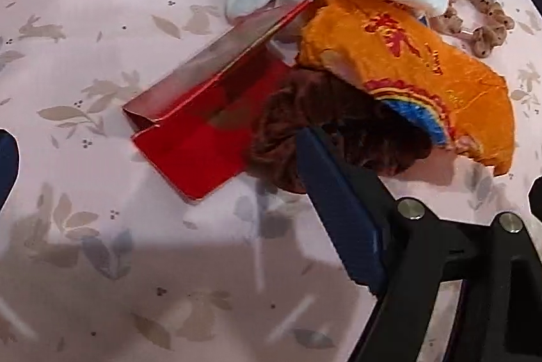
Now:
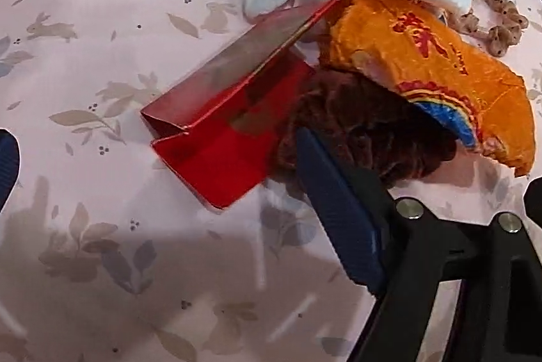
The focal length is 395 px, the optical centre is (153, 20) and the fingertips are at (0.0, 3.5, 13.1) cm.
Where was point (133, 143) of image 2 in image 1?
[115, 137]
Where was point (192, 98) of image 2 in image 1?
[169, 94]
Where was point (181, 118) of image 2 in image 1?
[155, 112]
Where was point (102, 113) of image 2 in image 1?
[86, 108]
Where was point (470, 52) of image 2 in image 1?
[450, 52]
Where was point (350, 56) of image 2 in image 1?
[319, 55]
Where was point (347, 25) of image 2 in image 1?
[317, 26]
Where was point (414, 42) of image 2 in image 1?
[385, 42]
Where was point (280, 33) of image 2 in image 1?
[256, 33]
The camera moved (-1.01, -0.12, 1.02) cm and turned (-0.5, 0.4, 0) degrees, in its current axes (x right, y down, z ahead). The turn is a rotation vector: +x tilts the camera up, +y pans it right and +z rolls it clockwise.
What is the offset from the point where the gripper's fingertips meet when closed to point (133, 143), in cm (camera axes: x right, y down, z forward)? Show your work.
Same point in image 1: (115, 137)
Lens distortion: small
Without the rotation = (115, 137) rotated by (0.5, -0.4, 0) degrees = (112, 133)
Shift in x = 112 - 133 = -21 px
Pixels from centre = 112 - 153 = -41 px
Depth = (focal length × move right - pixels from centre × move ahead) / shift = (395 × (-1.01) - (-41) × 1.02) / (-21) = (-398.95 - (-41.82)) / (-21) = -357.13 / (-21) = 17.0 cm
Right of the camera ≈ -0.9 cm
Down from the camera ≈ 5.5 cm
Offset = (right, down, depth) - fingertips = (-0.9, 5.5, 17.0) - (0.0, 3.5, 13.1) = (-0.9, 2.0, 3.9) cm
Between the fingers? no
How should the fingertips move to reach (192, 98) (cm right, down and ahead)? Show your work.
Same point in image 1: (169, 94)
Lens distortion: small
Without the rotation = (169, 94) rotated by (0.5, -0.4, 0) degrees = (166, 90)
Shift in x = 166 - 192 = -26 px
Pixels from centre = 166 - 153 = 13 px
Depth = (focal length × move right - pixels from centre × move ahead) / shift = (395 × (-1.01) - 13 × 1.02) / (-26) = (-398.95 - 13.26) / (-26) = -412.21 / (-26) = 15.9 cm
Right of the camera = (x - centre x) × depth / focal length = (192 - 153) × 15.9 / 395 = 1.6 cm
Down from the camera = (y - centre y) × depth / focal length = (98 - 20) × 15.9 / 395 = 3.1 cm
Offset = (right, down, depth) - fingertips = (1.6, 3.1, 15.9) - (0.0, 3.5, 13.1) = (1.6, -0.4, 2.8) cm
Between the fingers? no
